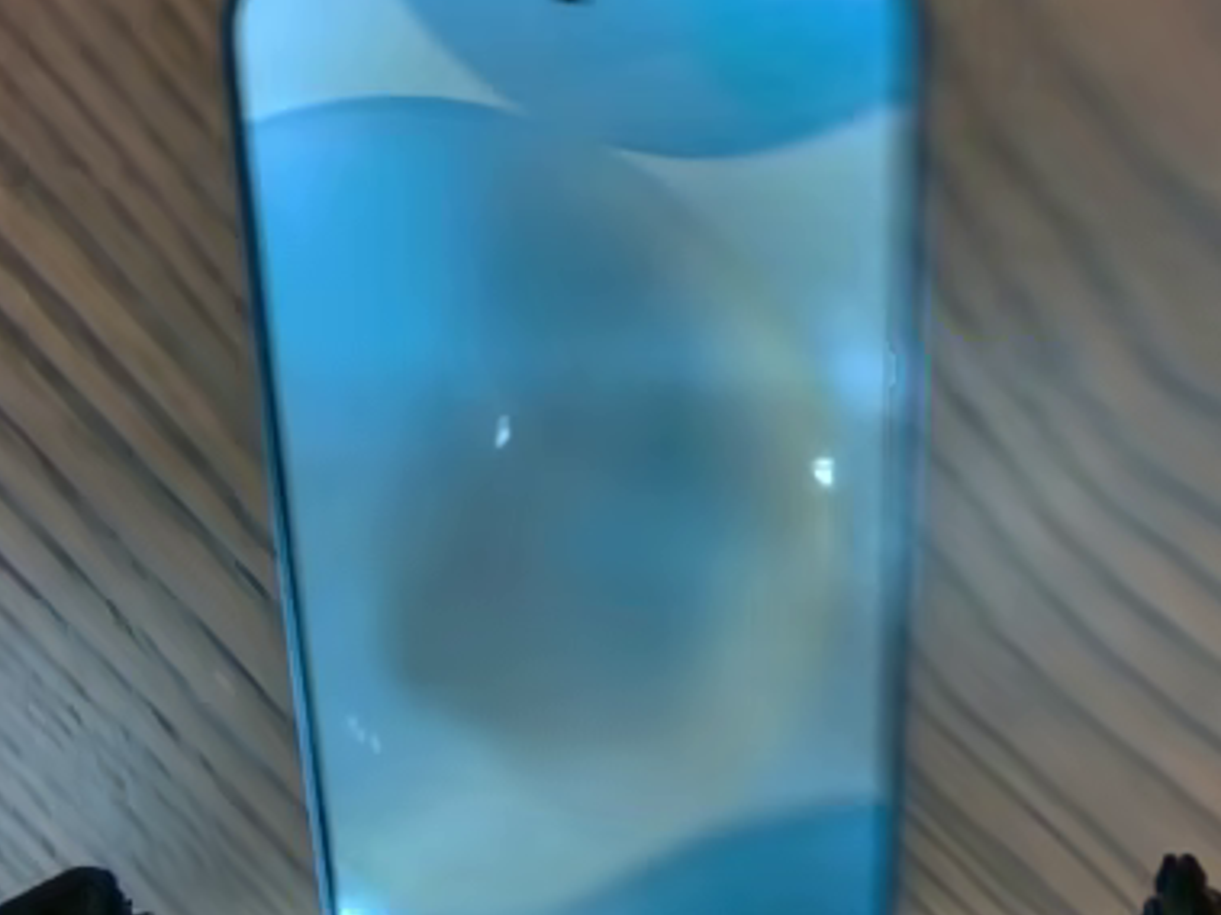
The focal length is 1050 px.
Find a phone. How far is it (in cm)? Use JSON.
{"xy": [578, 172], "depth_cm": 11.8}
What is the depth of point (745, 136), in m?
0.118
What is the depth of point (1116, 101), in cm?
12.9
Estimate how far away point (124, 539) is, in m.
0.136
